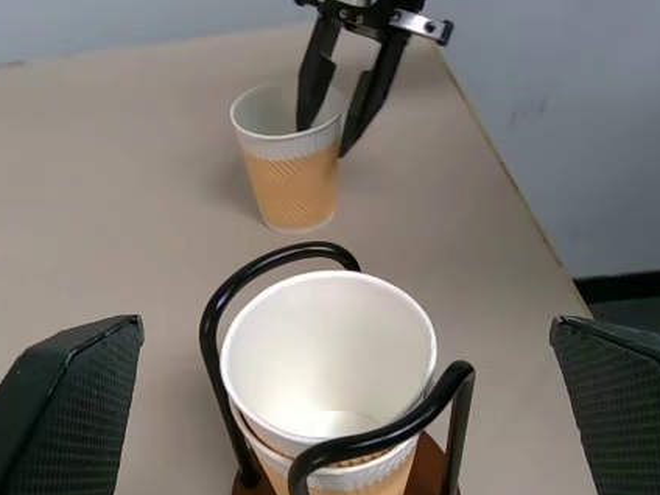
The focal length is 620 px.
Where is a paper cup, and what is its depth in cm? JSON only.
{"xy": [290, 162], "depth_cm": 37.0}
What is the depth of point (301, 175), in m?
0.38
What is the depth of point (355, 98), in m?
0.36
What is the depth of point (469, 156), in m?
0.45
